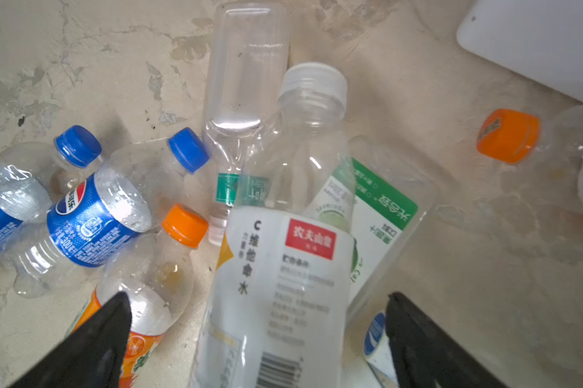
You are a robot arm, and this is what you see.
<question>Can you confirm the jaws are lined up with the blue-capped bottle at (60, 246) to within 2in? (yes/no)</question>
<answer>no</answer>
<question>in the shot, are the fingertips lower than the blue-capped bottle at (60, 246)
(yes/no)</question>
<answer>Yes.</answer>
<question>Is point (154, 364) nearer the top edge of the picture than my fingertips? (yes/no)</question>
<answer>No.</answer>
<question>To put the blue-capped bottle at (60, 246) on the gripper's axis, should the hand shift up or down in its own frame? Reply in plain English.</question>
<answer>The gripper should go down.</answer>
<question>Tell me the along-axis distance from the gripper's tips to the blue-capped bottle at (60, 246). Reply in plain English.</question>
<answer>About 3.1in, forward only.</answer>
